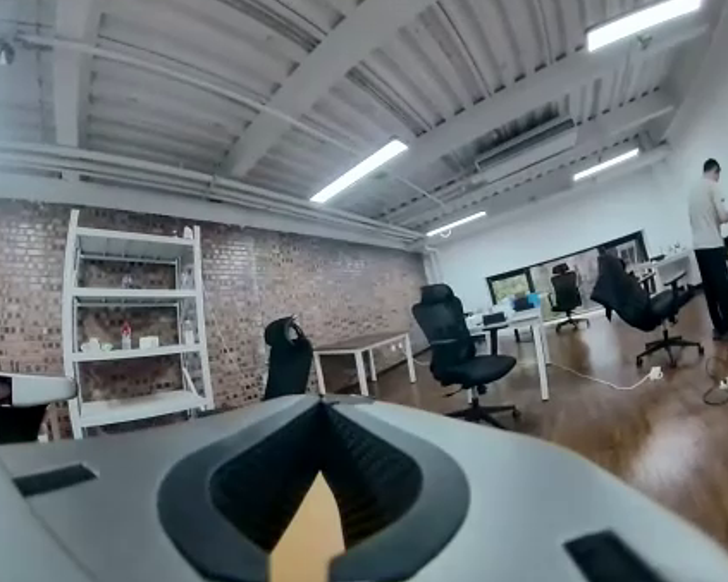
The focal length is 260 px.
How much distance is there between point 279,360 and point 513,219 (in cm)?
528.7

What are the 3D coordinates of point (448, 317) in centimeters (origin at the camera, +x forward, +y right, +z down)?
(226.3, 73.1, 23.5)

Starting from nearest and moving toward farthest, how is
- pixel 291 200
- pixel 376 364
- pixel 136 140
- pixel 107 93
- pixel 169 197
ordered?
pixel 107 93, pixel 136 140, pixel 169 197, pixel 291 200, pixel 376 364

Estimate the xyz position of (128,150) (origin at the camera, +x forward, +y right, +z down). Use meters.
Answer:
(1.730, -2.336, -1.389)

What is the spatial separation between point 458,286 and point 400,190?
2750 millimetres

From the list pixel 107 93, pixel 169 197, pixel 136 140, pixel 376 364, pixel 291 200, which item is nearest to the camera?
pixel 107 93

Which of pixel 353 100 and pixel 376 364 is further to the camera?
pixel 376 364

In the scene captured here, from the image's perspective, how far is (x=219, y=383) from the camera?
90.44 inches

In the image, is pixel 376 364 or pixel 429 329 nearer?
pixel 429 329

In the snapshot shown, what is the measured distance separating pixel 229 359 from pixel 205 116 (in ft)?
7.856

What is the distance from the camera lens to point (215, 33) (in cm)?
105.0

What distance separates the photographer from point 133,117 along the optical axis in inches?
55.44

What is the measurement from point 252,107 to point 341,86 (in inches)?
32.26

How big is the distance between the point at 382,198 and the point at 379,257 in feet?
3.940

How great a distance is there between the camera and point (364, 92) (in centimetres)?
197.9

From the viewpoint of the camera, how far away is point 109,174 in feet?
4.853

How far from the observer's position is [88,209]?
60.63 inches

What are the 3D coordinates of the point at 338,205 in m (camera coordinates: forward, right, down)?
(3.917, -0.384, -1.333)

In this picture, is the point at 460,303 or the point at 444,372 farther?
the point at 460,303

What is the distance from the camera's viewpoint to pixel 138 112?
1.389 m

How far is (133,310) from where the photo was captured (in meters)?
1.762

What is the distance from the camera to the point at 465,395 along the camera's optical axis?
276.2 cm

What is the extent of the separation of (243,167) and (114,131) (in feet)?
4.382
